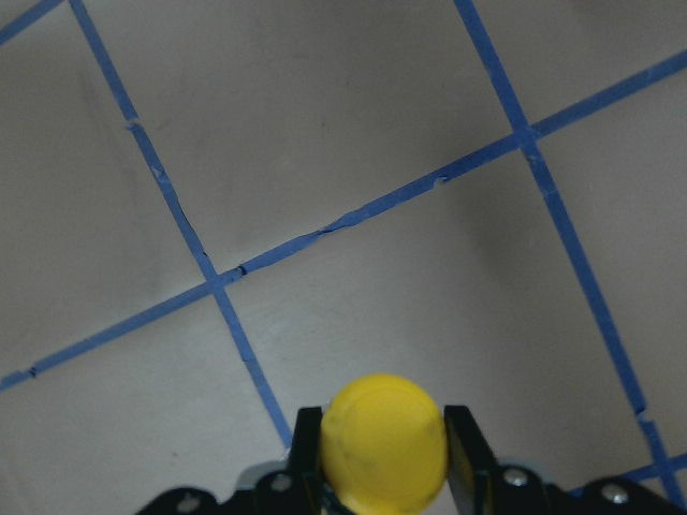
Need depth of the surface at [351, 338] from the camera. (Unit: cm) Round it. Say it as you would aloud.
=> Thirty-six centimetres.
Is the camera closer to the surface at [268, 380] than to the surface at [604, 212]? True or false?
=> False.
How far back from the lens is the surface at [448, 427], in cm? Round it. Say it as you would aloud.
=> Fifteen centimetres.
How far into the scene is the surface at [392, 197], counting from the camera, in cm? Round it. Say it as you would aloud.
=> Thirty-four centimetres.
